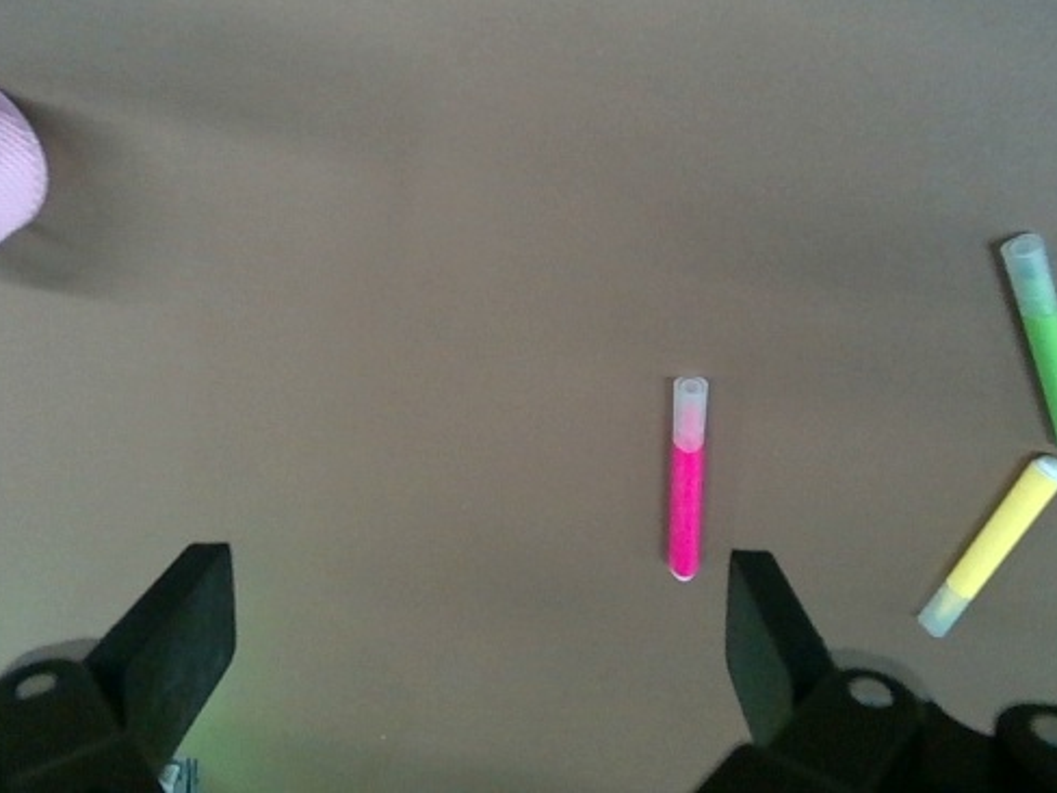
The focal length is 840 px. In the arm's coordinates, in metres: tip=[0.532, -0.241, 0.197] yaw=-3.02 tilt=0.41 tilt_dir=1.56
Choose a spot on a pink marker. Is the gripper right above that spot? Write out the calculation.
Pink marker: pixel (692, 391)
Going straight down, the gripper lands at: (533, 192)
Gap right in the picture ≈ 0.072 m
Gap up in the picture ≈ -0.102 m
Picture right, in the arm's axes = (cos(yaw), sin(yaw)) = (cos(-3.02), sin(-3.02)) = (-0.993, -0.121)
Picture up, in the arm's axes = (-sin(yaw), cos(yaw)) = (0.121, -0.993)
Move = gap right · picture right + gap up · picture up = 0.072 · (-0.993, -0.121) + (-0.102) · (0.121, -0.993) = (-0.084, 0.093) m
Goal = tip + move = (0.532, -0.241) + (-0.084, 0.093) = (0.448, -0.148) m
Distance to move = √((-0.084)² + 0.093²) = 0.125 m
Lined up (within 0.02 m)? 0.125 ≥ 0.02, so no
